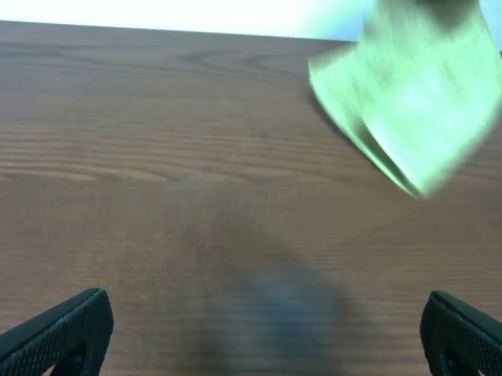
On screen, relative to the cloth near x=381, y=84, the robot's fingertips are lower.
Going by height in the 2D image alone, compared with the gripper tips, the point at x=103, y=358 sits lower.
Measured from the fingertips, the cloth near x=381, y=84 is 35.2 centimeters away.
